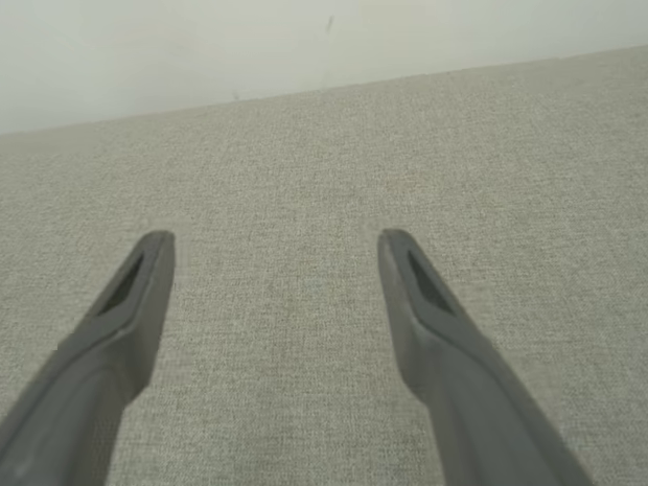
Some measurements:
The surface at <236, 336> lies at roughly 8.5 in from the camera.
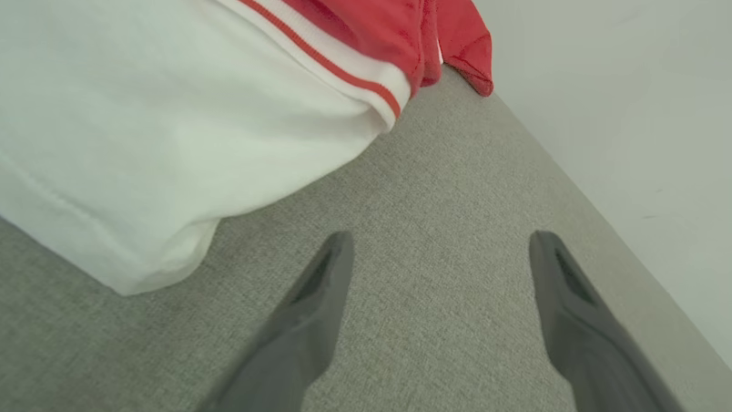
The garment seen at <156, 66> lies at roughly 5.5 in from the camera.
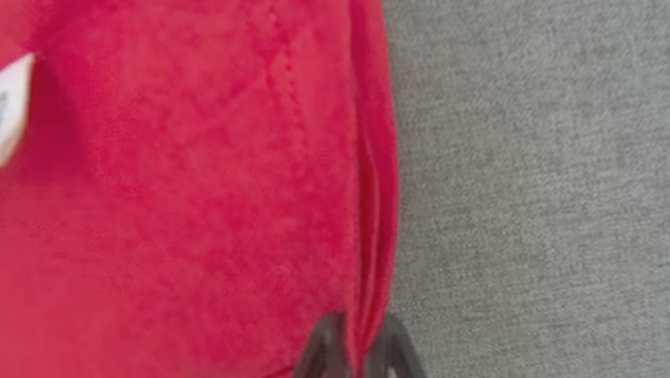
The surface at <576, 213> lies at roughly 4.8 in from the camera.
